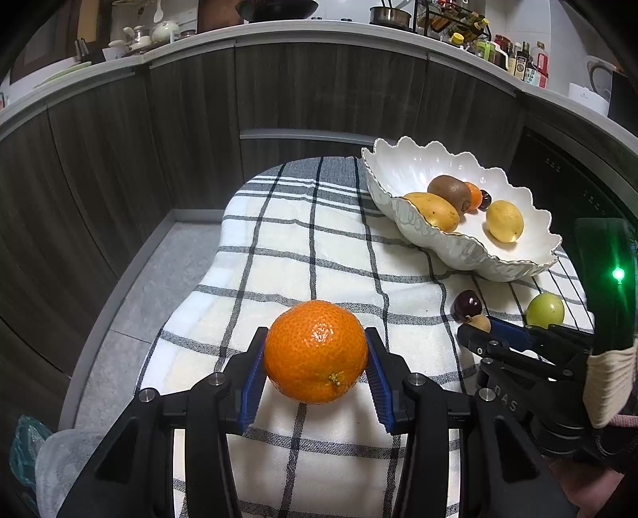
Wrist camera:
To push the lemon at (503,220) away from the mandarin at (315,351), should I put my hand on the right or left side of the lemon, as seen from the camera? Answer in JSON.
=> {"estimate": "left"}
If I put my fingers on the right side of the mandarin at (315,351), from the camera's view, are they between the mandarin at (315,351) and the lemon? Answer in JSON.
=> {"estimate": "yes"}
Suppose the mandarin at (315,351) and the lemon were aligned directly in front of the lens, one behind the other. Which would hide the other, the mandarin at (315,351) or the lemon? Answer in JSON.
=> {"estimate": "the mandarin"}
